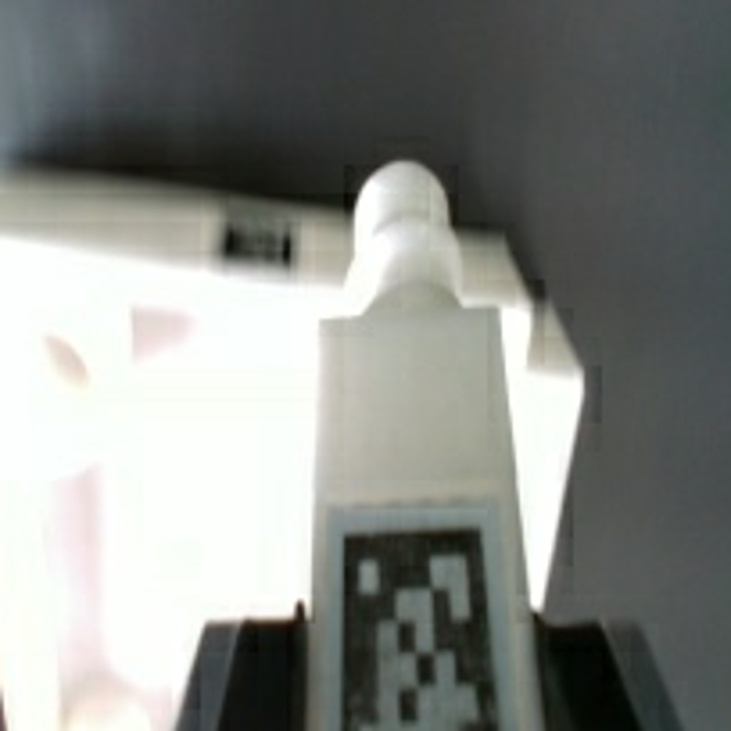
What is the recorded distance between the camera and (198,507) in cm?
21.0

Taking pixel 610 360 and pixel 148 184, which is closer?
pixel 148 184

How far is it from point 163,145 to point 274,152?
0.03 metres

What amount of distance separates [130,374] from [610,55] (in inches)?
6.55

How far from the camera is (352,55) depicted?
0.555ft

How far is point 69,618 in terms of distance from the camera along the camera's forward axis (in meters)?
0.22

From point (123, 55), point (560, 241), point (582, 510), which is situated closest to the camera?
point (123, 55)

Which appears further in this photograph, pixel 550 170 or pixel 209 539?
pixel 209 539

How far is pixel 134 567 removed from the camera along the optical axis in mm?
216

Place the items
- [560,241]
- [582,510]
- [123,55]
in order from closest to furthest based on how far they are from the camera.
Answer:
[123,55] < [560,241] < [582,510]

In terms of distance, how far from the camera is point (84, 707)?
0.767ft

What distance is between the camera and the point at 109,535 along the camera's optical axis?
0.21m

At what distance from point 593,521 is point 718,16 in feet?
0.37

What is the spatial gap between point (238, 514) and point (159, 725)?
0.07m

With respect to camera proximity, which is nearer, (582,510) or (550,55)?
(550,55)

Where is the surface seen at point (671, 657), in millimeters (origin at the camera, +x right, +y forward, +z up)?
(138, 254, -74)

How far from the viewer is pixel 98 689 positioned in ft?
0.76

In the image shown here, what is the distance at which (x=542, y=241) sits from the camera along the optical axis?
7.54 inches

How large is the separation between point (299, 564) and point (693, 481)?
0.16 m

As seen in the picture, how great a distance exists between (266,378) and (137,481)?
0.05 metres

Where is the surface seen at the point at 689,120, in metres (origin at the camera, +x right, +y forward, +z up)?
(0.106, 0.183, 0.045)

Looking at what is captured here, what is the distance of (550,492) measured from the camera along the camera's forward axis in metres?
0.20

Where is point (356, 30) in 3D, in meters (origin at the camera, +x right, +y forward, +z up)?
(-0.003, 0.167, 0.056)
